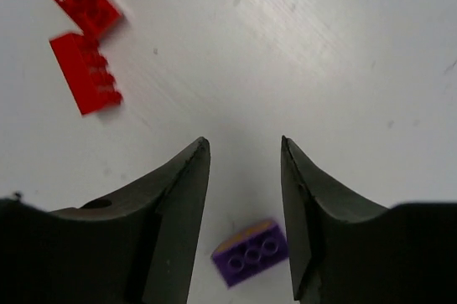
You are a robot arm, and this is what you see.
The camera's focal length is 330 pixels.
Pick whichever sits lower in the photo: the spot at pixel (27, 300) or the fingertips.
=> the spot at pixel (27, 300)
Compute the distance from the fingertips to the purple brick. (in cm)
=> 16
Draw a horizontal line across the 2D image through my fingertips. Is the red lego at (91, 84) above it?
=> yes
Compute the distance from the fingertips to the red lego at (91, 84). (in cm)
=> 16
